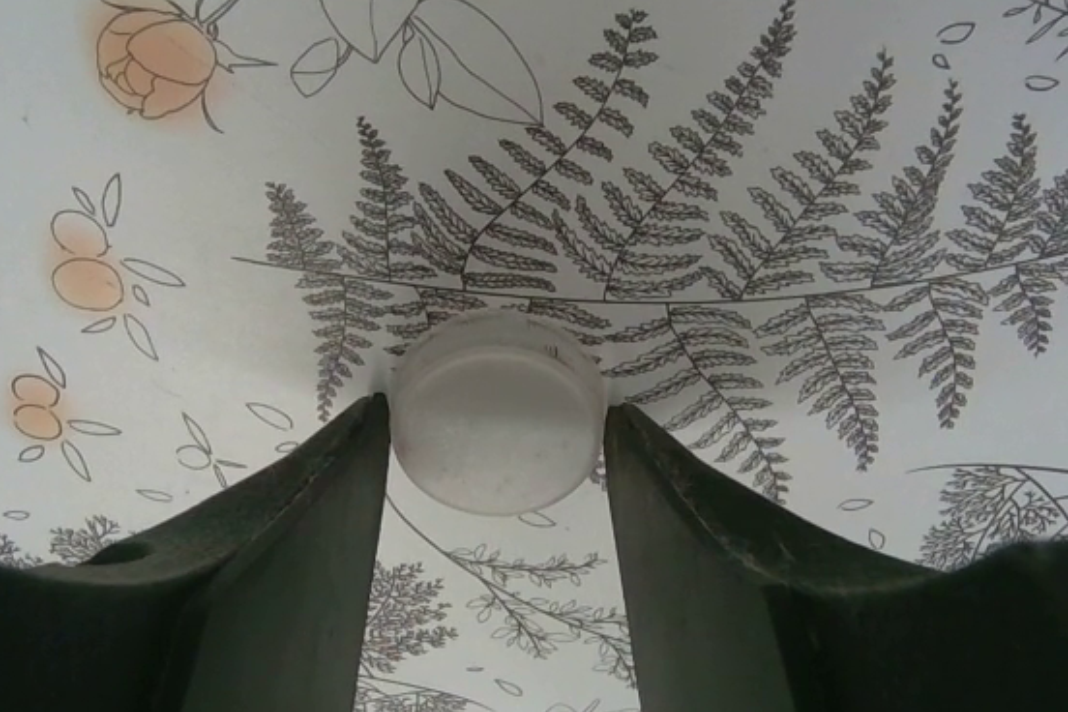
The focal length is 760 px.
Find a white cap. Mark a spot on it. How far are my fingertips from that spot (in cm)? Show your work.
Where the fingertips would meet: at (494, 414), depth ≈ 14.9 cm
White cap: at (500, 411), depth ≈ 13.6 cm
Forward = object depth − fingertip depth = 13.6 − 14.9 = -1.3 cm
Right of the fingertips ≈ 0.1 cm
Down from the fingertips ≈ -0.2 cm
Total distance = √(forward² + right² + down²) = √((-1.3)² + 0.1² + (-0.2)²) = 1.3 cm
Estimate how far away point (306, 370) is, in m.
0.146
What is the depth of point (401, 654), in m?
0.187
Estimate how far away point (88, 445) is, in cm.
15.6
